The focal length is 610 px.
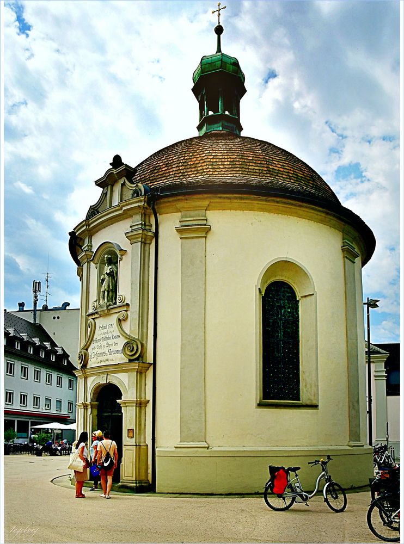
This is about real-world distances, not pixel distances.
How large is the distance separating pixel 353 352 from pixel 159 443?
613 centimetres

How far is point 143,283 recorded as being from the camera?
16484 millimetres

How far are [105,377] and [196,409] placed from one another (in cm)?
299

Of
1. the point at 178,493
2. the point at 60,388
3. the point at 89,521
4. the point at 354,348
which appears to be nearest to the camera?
the point at 89,521

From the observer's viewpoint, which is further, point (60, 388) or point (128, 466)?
point (60, 388)

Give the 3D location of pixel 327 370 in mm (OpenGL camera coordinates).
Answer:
(3416, -2675, -16688)

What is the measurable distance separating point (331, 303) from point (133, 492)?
7306 millimetres

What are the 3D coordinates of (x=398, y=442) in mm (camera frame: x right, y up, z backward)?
(11759, -10165, -36625)

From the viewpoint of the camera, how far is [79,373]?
18156mm

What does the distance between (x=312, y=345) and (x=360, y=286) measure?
3.88 metres

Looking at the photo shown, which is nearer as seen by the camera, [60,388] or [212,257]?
[212,257]

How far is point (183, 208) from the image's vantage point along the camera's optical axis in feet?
54.0

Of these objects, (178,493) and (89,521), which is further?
(178,493)

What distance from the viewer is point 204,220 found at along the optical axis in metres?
16.2

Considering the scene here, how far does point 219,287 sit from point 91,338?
4.35m

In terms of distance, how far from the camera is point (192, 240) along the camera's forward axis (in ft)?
53.3

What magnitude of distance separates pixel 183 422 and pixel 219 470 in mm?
1441

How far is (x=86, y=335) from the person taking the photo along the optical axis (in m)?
18.3

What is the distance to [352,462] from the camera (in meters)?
16.6

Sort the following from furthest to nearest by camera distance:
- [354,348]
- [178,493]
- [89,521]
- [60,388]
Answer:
[60,388] → [354,348] → [178,493] → [89,521]

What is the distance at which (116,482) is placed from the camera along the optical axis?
16.1m

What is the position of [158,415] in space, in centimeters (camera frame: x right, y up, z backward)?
(-110, -368, -1565)

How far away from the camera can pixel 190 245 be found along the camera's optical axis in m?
16.2
